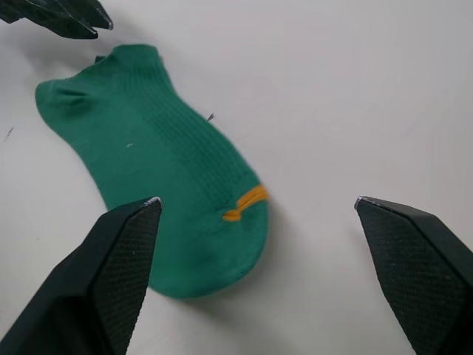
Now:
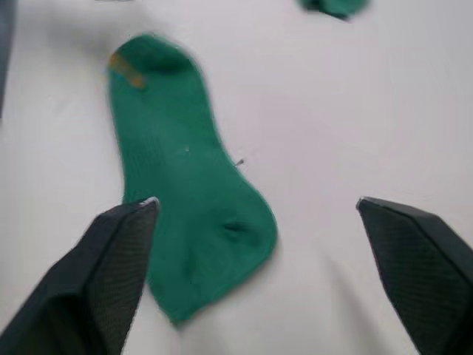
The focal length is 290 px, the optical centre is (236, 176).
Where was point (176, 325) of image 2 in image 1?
[189, 303]
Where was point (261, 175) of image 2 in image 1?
[232, 125]
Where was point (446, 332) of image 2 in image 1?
on the gripper
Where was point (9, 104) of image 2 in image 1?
out of view
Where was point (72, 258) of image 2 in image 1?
on the gripper
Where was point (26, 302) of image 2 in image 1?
on the gripper
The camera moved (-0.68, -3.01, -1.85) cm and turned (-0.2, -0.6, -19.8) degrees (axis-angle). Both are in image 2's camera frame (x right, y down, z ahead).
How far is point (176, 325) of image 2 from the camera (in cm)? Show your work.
Match in image 1: (189, 303)
Lens distortion: small
With the camera's turn undone = (189, 303) rotated by (0.2, 0.6, 19.8) degrees = (152, 279)
Parallax in y = 279 - 325 = -46 px
Pixels from centre = 279 - 176 = 103 px
Depth = (focal length * move down - pixels from centre * move ahead) / parallax = (290 * (-3.01) - 103 * (-1.85)) / (-46) = (-872.9 - (-190.55)) / (-46) = -682.35 / (-46) = 14.8 cm
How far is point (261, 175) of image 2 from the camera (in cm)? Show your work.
Match in image 1: (232, 125)
Lens distortion: small
With the camera's turn undone = (232, 125) rotated by (0.2, 0.6, 19.8) degrees = (253, 126)
Parallax in y = 126 - 175 = -49 px
Pixels from centre = 126 - 176 = -50 px
Depth = (focal length * move down - pixels from centre * move ahead) / parallax = (290 * (-3.01) - (-50) * (-1.85)) / (-49) = (-872.9 - 92.5) / (-49) = -965.4 / (-49) = 19.7 cm
